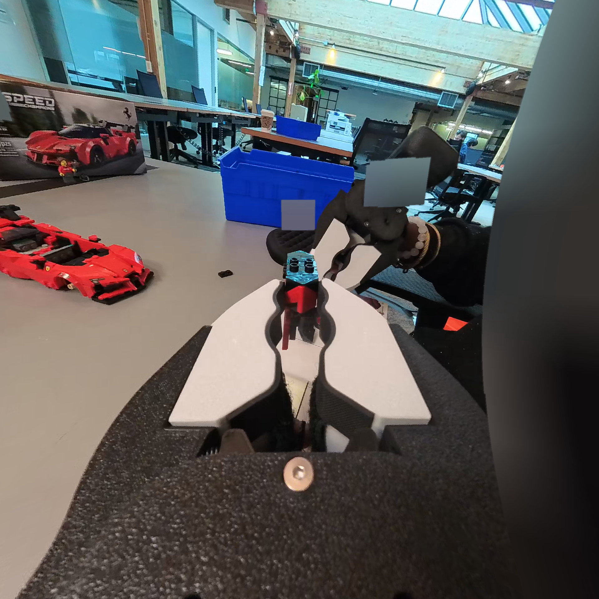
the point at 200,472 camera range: 50 mm
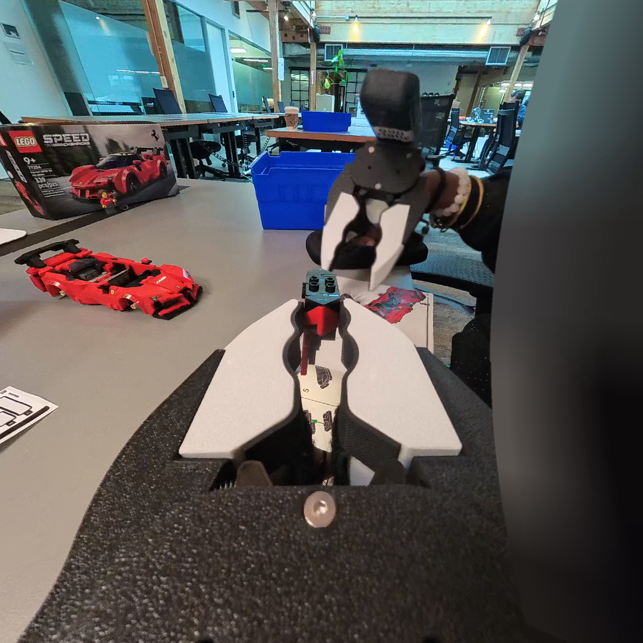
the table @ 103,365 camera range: 225 mm
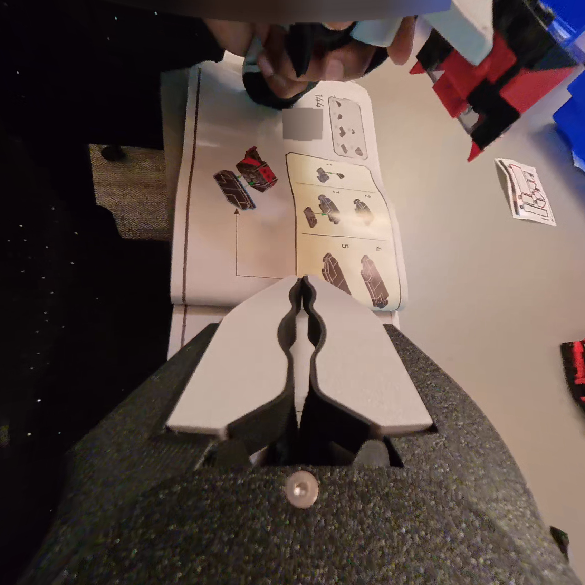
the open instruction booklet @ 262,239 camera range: 142 mm
